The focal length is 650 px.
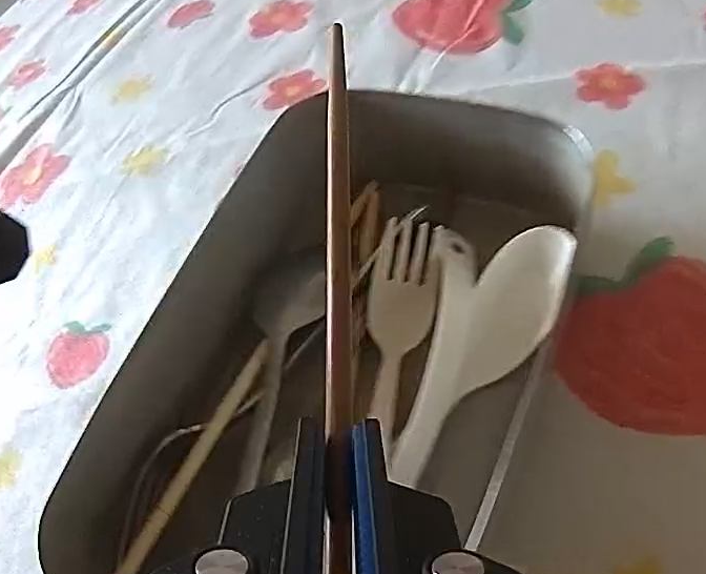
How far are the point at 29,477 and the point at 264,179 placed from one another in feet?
0.53

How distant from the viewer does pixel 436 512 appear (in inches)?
3.84

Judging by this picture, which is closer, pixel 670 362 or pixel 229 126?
pixel 670 362

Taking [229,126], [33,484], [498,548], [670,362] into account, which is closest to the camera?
[498,548]

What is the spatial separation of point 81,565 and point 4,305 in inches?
6.86

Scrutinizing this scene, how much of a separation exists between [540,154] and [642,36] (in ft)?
0.50

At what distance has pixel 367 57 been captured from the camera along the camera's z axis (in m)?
0.34

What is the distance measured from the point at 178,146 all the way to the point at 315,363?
0.17 m

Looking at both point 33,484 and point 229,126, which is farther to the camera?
point 229,126

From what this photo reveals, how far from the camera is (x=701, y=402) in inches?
7.95

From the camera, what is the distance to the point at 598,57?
30.8cm

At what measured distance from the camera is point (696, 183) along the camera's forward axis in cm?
25.2

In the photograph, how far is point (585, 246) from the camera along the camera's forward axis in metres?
0.25

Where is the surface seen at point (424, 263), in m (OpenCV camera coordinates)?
(0.026, -0.009, 0.237)

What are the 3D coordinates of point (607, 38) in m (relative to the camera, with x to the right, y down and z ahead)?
(0.139, -0.134, 0.315)

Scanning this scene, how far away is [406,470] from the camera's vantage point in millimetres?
195

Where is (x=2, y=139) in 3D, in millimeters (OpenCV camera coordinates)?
(-242, -102, 393)

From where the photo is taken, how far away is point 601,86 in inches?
11.62

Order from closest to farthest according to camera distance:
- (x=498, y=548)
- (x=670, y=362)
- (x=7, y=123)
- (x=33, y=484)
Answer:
(x=498, y=548)
(x=670, y=362)
(x=33, y=484)
(x=7, y=123)

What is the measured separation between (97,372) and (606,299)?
213 millimetres

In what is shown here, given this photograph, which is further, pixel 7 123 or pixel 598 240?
pixel 7 123

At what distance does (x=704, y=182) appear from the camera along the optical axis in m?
0.25

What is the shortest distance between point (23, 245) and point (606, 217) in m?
0.22
